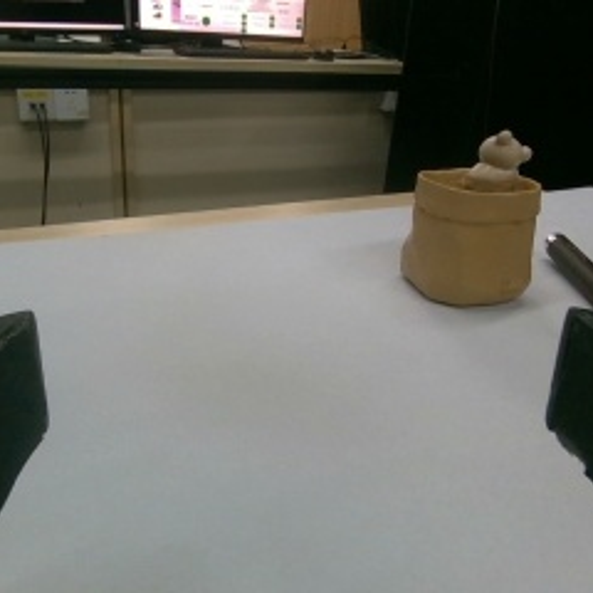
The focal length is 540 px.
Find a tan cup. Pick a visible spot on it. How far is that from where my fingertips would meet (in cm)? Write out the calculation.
Where the fingertips would meet: at (288, 332), depth ≈ 11.4 cm
Tan cup: at (470, 240), depth ≈ 32.9 cm
Forward = object depth − fingertip depth = 32.9 − 11.4 = 21.5 cm
Right of the fingertips ≈ 13.1 cm
Down from the fingertips ≈ -4.2 cm
Distance = √(forward² + right² + down²) = √(21.5² + 13.1² + (-4.2)²) = 25.5 cm
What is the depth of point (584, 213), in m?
0.551
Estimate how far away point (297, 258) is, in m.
0.412
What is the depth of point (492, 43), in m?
1.224
